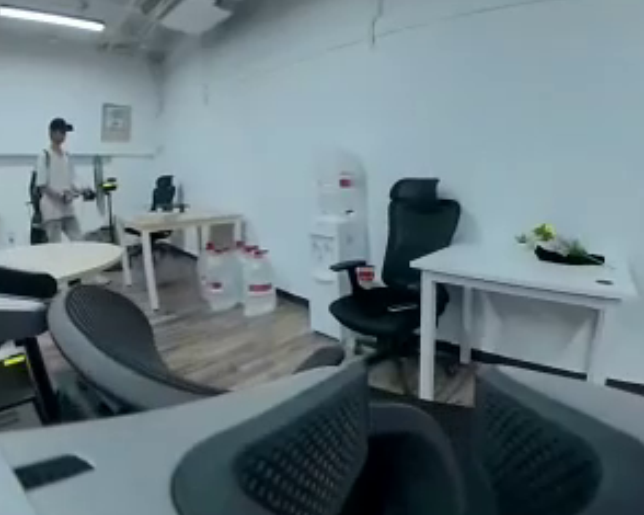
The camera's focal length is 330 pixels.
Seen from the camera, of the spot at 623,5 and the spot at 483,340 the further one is the spot at 483,340.
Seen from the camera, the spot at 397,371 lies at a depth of 2.21 m.
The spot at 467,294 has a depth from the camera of 2.13 m.
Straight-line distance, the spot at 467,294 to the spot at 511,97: 1.36 m.
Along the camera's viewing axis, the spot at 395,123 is 2.33 m out.
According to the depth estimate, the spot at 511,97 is 1.67 m from the camera.
